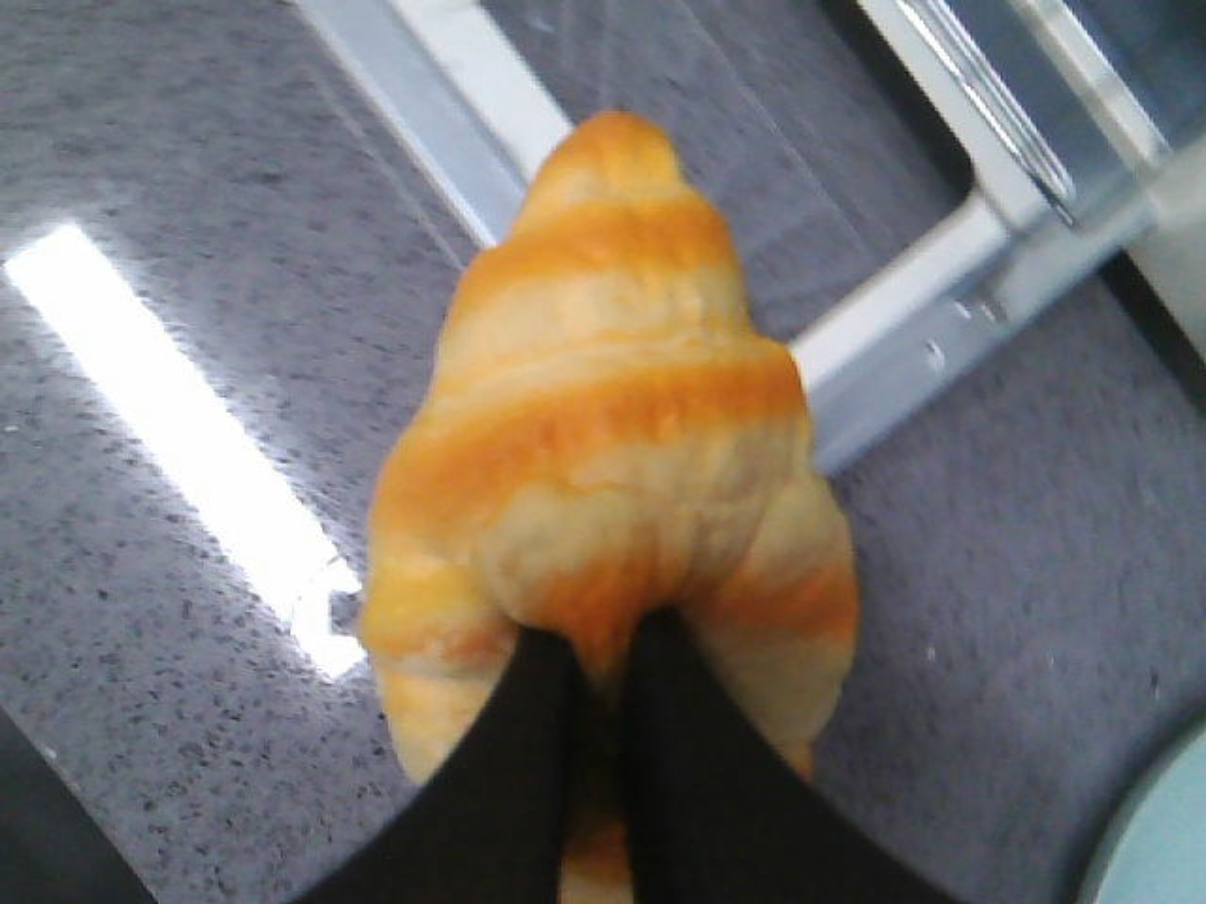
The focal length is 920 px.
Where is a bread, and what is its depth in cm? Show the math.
Position in the image: (600, 466)
Endpoints: (367, 587), (808, 444)
Size in the image = √((808 - 367)² + (587 - 444)²) = 464 px
Real size ≈ 6.2 cm
Distance from the camera = focal length × real size / size in the image = 920 × 6.2 / 464 = 12.3 cm
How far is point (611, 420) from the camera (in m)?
0.116
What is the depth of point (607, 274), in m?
0.124
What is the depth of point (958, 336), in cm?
26.3
